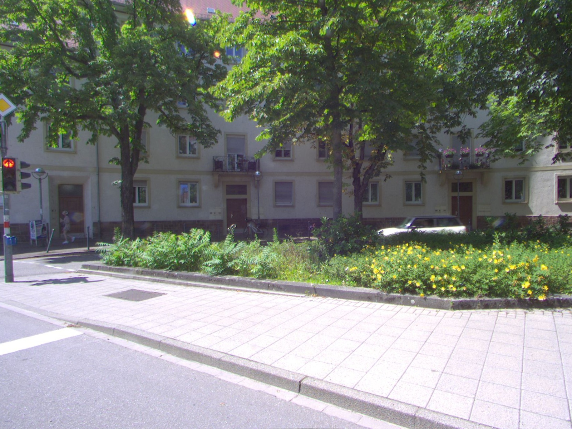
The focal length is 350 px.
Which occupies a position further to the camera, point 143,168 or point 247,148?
point 247,148

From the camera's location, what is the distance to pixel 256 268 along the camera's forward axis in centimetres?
779

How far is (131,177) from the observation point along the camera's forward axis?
18478 mm

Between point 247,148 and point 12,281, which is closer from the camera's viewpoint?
point 12,281

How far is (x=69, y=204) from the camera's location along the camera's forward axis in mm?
21300

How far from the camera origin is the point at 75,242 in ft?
62.4

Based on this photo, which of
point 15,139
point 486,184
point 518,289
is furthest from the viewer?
point 486,184

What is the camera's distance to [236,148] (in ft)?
78.0

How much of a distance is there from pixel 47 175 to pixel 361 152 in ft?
57.7

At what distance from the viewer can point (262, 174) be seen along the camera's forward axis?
23891 mm

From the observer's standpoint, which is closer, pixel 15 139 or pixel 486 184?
pixel 15 139

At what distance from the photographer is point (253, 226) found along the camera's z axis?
21.0m

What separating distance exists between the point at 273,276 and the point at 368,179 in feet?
46.7

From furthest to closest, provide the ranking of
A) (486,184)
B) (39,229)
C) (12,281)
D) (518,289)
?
1. (486,184)
2. (39,229)
3. (12,281)
4. (518,289)

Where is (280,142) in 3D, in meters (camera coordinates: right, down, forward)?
(-0.14, -1.79, 9.16)

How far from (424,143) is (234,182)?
1212 cm

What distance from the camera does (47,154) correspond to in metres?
20.2

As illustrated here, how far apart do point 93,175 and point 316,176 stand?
13.6 m

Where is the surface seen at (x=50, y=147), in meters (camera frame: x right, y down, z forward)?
(-13.03, -3.59, 20.37)

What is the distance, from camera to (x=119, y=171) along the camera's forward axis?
2164cm

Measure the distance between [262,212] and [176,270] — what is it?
15470 mm

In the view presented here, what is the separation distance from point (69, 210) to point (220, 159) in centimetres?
887

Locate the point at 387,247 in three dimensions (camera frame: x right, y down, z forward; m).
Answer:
(2.12, 0.66, 7.23)
